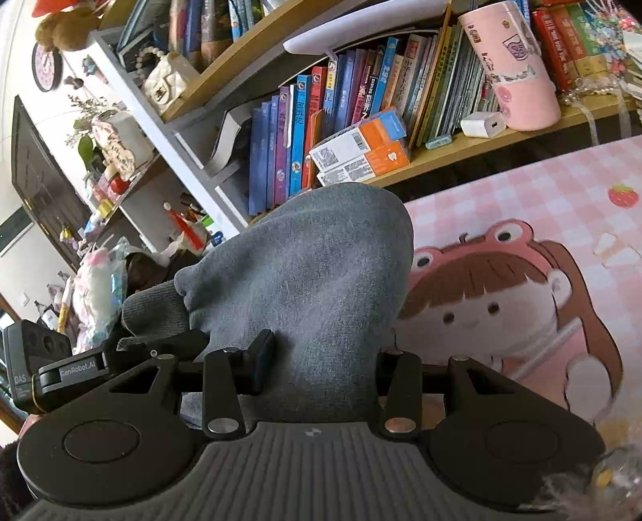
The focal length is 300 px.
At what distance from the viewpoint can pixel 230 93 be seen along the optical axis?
1.700 ft

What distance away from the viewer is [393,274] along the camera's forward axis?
0.11m

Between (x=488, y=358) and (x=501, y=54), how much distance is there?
320 millimetres

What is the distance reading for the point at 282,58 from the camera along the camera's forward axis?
46.0 centimetres

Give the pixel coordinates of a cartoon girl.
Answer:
(502,305)

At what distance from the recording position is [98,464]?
0.03 meters

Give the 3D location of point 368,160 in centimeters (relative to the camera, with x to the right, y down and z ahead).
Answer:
(7.0, -14.6, 41.8)

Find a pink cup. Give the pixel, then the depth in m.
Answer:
(510, 68), 0.239 m

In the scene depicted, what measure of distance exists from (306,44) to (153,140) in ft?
1.14

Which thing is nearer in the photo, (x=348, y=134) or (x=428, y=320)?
(x=428, y=320)

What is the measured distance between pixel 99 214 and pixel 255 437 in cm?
109.2

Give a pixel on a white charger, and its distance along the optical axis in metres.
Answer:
(482, 124), 0.315 metres

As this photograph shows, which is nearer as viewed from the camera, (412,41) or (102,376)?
(102,376)

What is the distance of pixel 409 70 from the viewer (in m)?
0.36

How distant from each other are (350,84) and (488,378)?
44.9 cm

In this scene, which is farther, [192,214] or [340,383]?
[192,214]

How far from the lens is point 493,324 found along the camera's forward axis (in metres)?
0.19

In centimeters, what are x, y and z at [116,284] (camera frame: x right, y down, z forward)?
(-45.9, 5.2, 56.4)

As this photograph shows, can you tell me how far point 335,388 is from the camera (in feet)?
0.30

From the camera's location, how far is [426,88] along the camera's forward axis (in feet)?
1.16
